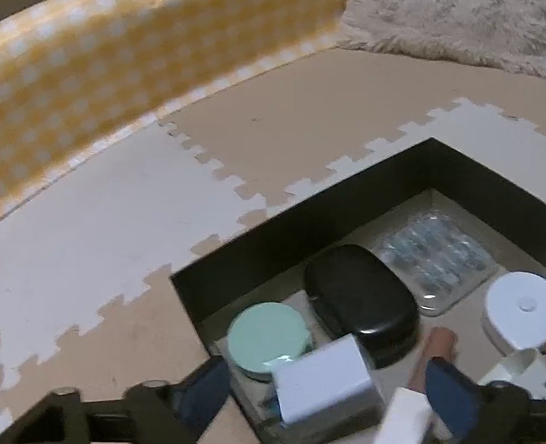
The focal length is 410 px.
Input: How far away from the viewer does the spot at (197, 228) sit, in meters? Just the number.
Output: 0.360
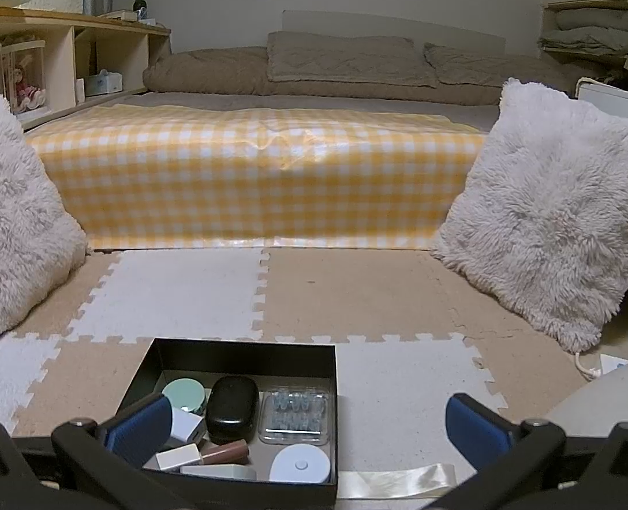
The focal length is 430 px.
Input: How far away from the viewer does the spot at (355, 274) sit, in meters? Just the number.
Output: 0.723
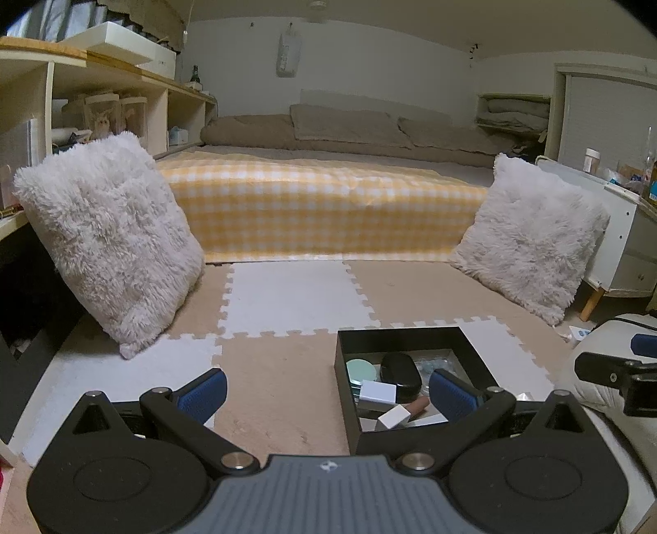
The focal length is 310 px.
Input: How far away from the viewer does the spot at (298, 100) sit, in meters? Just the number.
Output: 1.748
